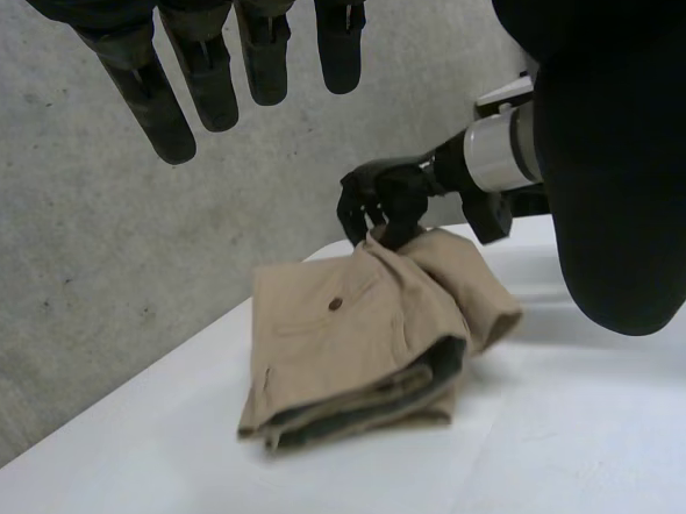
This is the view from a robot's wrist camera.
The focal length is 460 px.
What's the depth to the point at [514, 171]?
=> Around 36.1 centimetres.
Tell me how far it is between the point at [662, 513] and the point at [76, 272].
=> Around 67.8 centimetres.
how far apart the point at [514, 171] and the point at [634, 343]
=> Around 17.9 centimetres.
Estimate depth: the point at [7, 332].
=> Around 57.0 centimetres.
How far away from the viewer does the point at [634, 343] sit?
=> Around 37.6 centimetres.
